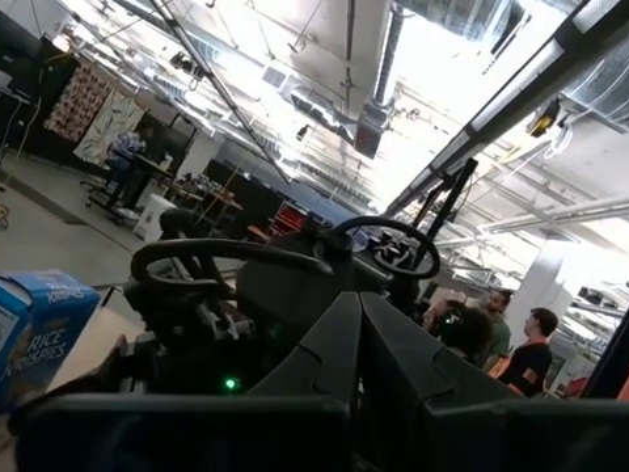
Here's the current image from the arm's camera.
Question: What is the distance between the point at x=600, y=129 and the point at x=299, y=283, measured point to point in metres?
Answer: 3.78 m

Question: Depth to the point at x=600, y=129, please. (in metres)
Answer: 3.19 m

Question: Please determine how far apart the point at x=574, y=312 and the point at x=402, y=60 are. (in metres)
Answer: 3.54 m

Question: Report the point-to-point distance between the point at x=502, y=160 and the point at x=354, y=60. (in metres)
Answer: 1.74 m

Question: Guess how far the point at x=402, y=60 is from the lens. (in metres)
Answer: 3.48 m

Question: is the camera less than 0.17 m away from the point at x=299, y=283
True or false?
Answer: false

